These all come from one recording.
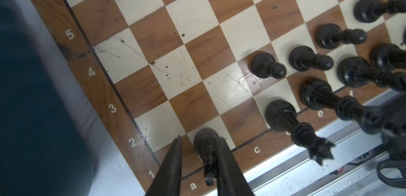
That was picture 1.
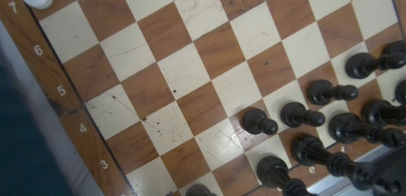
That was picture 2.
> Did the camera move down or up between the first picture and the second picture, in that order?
up
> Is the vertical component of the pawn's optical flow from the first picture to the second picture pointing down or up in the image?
down
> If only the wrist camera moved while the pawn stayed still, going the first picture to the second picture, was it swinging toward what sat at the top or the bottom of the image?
the top
